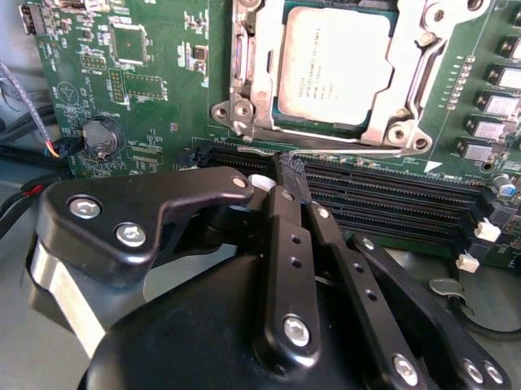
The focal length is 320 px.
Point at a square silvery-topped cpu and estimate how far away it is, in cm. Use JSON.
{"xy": [334, 65], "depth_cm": 12.9}
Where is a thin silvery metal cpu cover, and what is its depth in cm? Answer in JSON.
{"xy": [407, 81], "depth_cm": 12.8}
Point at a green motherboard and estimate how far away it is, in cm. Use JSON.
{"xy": [146, 81], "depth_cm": 15.7}
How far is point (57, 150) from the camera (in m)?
0.170
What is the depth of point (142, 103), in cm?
16.4
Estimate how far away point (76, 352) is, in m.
0.120
